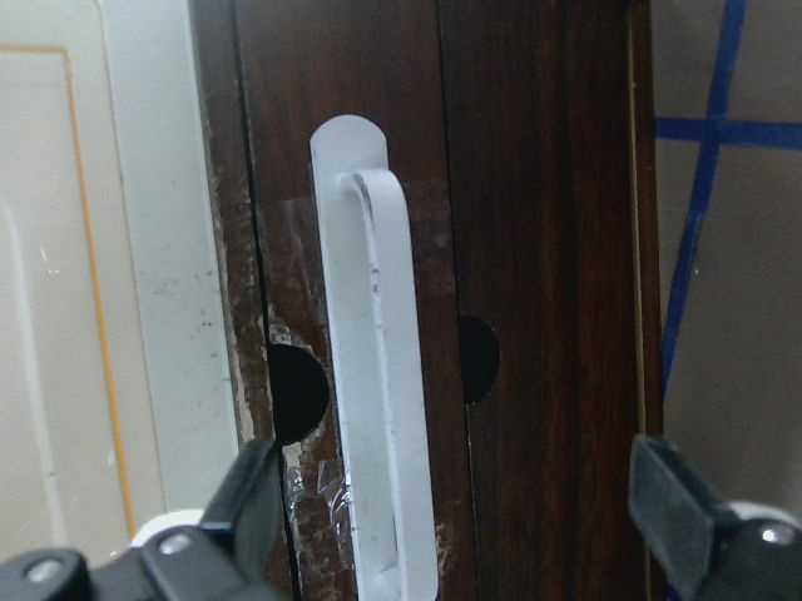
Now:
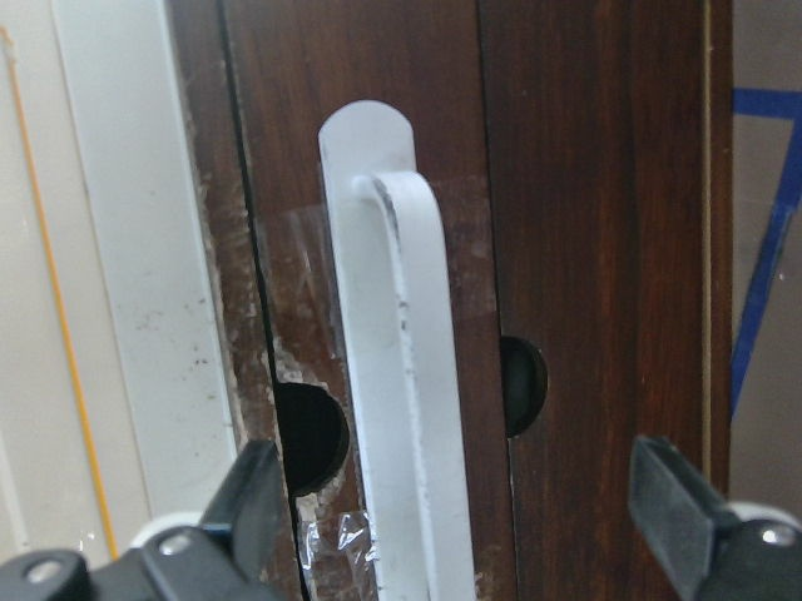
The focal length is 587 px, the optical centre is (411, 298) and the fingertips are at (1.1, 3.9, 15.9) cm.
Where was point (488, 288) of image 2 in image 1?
[448, 273]
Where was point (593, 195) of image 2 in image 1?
[537, 200]
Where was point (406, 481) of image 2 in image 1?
[377, 434]
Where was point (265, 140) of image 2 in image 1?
[266, 143]
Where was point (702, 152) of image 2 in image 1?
[629, 168]
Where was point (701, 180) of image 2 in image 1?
[629, 192]
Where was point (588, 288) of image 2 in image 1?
[534, 278]
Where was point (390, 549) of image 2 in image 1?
[362, 493]
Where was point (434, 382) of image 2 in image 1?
[401, 346]
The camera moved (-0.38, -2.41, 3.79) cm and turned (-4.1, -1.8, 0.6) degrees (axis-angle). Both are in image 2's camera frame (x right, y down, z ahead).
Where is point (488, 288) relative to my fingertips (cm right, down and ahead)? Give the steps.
Match in image 1: (448, 273)
Lens distortion: small
With the camera's turn undone = (448, 273) rotated by (4.1, 1.8, -0.6) degrees = (466, 230)
Parallax in y = 230 - 288 = -58 px
Pixels from centre = 230 - 298 = -68 px
Depth = (focal length × move down - pixels from centre × move ahead) / parallax = (587 × (-2.41) - (-68) × 3.79) / (-58) = (-1414.67 - (-257.72)) / (-58) = -1156.95 / (-58) = 19.9 cm
Right of the camera = (x - centre x) × depth / focal length = (488 - 411) × 19.9 / 587 = 2.6 cm
Down from the camera = (y - centre y) × depth / focal length = (288 - 298) × 19.9 / 587 = -0.3 cm
Offset = (right, down, depth) - fingertips = (2.6, -0.3, 19.9) - (1.1, 3.9, 15.9) = (1.5, -4.2, 4.0) cm
Between the fingers? no
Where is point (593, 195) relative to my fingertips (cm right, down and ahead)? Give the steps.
Match in image 1: (537, 200)
Lens distortion: small
With the camera's turn undone = (537, 200) rotated by (4.1, 1.8, -0.6) degrees = (557, 154)
Parallax in y = 154 - 195 = -41 px
Pixels from centre = 154 - 298 = -144 px
Depth = (focal length × move down - pixels from centre × move ahead) / parallax = (587 × (-2.41) - (-144) × 3.79) / (-41) = (-1414.67 - (-545.76)) / (-41) = -868.91 / (-41) = 21.2 cm
Right of the camera = (x - centre x) × depth / focal length = (593 - 411) × 21.2 / 587 = 6.6 cm
Down from the camera = (y - centre y) × depth / focal length = (195 - 298) × 21.2 / 587 = -3.7 cm
Offset = (right, down, depth) - fingertips = (6.6, -3.7, 21.2) - (1.1, 3.9, 15.9) = (5.5, -7.6, 5.3) cm
Between the fingers? no
